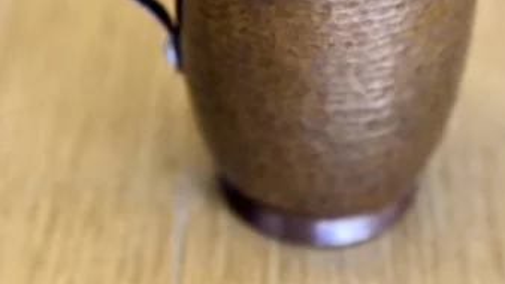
range the mug base at column 313, row 224 to the copper mug at column 304, row 9 (mm): 80
range to the copper mug (mm): 379
